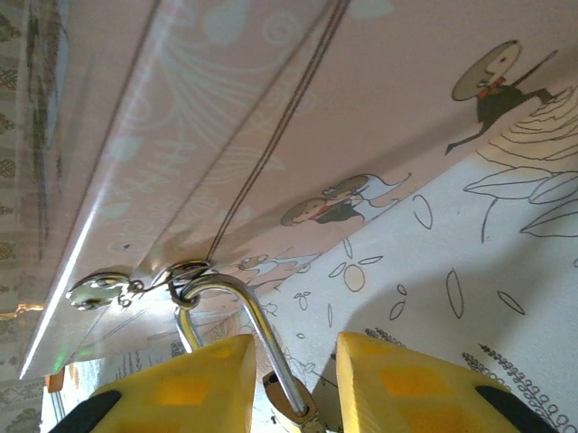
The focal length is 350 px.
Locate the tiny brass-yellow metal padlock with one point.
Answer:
(242, 305)

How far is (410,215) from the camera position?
0.107 m

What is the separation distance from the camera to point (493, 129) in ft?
0.275

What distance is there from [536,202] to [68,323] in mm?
131

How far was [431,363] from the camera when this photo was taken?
0.234 feet

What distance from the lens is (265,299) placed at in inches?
6.30

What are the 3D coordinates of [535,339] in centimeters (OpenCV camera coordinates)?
(5.7, 2.9, 8.2)

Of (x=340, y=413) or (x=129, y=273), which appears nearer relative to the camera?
(x=129, y=273)

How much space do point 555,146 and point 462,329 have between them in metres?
0.051

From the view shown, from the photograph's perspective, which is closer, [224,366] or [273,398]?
[224,366]

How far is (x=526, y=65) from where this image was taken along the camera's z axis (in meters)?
0.063

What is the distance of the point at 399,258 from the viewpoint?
110 mm

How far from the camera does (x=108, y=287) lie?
83 mm

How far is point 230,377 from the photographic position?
0.221 ft

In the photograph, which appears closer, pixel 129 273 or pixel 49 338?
pixel 129 273

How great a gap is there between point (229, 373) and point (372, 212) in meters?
0.062

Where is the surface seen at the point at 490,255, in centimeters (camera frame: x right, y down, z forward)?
(5.1, 1.0, 9.0)

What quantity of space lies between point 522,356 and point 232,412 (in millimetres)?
69
